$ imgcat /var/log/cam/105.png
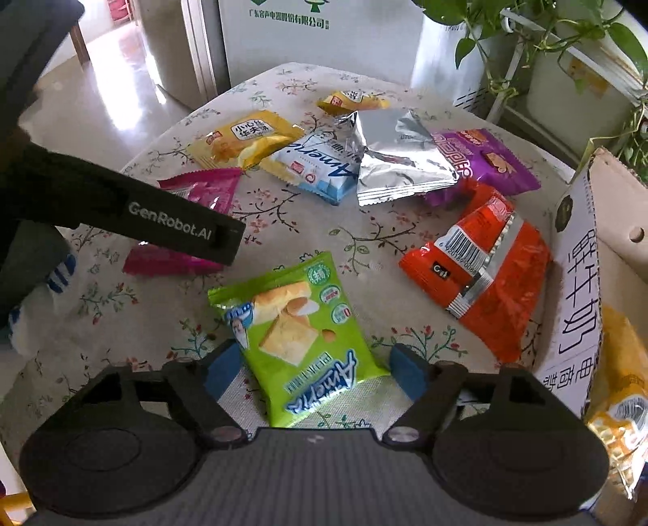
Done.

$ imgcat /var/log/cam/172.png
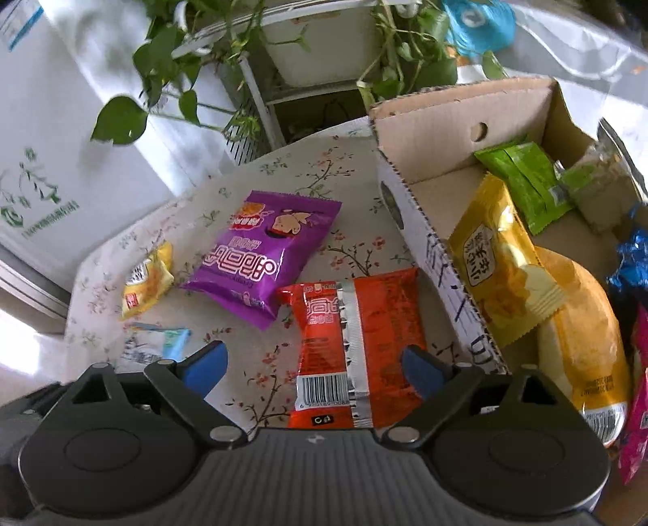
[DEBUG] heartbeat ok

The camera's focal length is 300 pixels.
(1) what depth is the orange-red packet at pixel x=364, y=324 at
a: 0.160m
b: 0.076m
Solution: a
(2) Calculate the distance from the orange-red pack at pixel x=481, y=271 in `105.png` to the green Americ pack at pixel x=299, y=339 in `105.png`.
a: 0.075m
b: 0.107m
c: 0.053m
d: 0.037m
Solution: b
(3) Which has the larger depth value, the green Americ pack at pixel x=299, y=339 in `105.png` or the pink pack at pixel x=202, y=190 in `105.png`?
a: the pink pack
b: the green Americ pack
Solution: a
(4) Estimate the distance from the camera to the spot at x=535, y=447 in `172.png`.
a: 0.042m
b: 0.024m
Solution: a
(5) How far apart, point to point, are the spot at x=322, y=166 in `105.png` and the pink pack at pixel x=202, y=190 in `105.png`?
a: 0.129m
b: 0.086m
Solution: b
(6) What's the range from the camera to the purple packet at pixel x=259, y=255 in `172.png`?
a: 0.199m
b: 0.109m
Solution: a
